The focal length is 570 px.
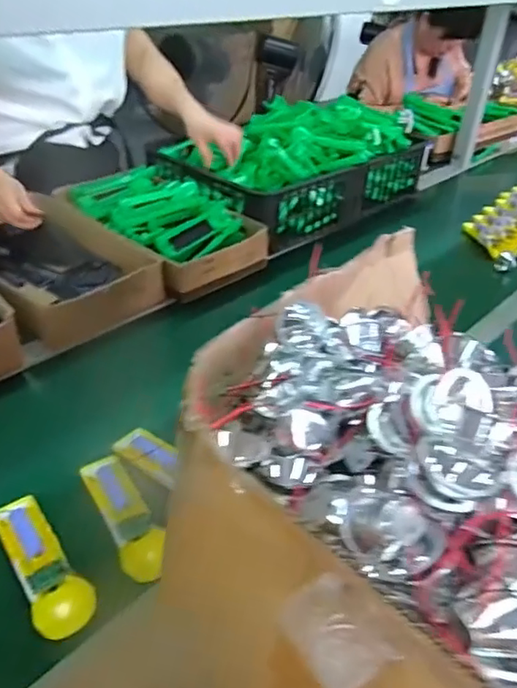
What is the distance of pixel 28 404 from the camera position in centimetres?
81.3

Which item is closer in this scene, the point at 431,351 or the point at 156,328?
the point at 431,351

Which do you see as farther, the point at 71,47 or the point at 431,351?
the point at 71,47

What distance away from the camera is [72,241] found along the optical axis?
3.514 ft

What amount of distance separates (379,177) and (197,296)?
1.753 feet

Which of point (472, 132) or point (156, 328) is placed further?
point (472, 132)

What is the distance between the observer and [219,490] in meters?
0.337

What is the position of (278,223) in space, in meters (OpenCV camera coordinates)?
(0.040, -0.234, 1.089)

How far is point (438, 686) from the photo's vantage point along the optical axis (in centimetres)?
24.6

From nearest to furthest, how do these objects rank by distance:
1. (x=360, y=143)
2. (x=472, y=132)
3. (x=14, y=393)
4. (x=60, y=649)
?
(x=60, y=649) → (x=14, y=393) → (x=360, y=143) → (x=472, y=132)

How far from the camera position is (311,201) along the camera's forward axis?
3.689ft

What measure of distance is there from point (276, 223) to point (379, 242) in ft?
1.501

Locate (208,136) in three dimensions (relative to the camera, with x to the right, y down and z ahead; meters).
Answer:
(-0.102, -0.420, 1.134)

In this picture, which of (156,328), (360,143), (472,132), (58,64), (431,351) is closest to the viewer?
(431,351)

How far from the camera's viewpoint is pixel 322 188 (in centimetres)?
113.0

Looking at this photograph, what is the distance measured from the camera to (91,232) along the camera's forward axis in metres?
1.045

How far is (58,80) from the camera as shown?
1081 mm

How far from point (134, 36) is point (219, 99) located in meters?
0.529

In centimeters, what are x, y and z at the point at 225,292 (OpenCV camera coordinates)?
(-6.0, -9.4, 102.9)

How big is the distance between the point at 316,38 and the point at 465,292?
1.234m

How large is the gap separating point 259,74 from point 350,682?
6.310 feet

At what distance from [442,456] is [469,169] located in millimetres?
1476

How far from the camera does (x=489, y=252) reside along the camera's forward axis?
1.139 metres
